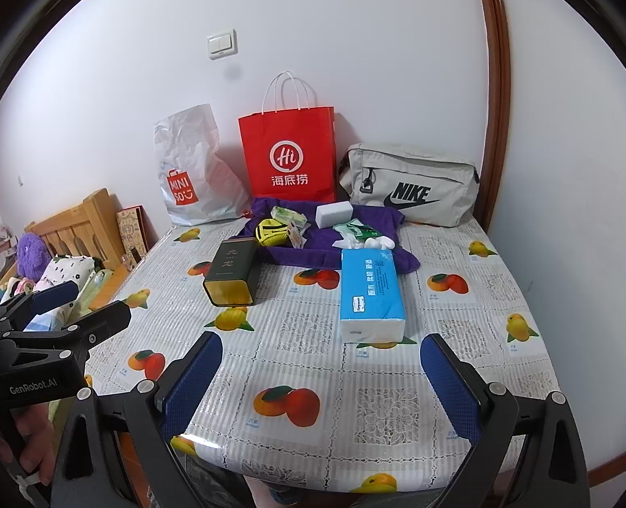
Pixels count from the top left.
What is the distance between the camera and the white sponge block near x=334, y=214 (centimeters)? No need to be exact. 57 cm
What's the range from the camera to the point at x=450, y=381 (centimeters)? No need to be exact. 8 cm
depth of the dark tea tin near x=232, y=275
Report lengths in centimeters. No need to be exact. 39 cm
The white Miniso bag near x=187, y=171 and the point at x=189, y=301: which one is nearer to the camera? The point at x=189, y=301
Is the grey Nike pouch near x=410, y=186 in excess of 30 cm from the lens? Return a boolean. True
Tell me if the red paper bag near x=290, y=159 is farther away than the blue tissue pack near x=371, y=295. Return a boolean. True
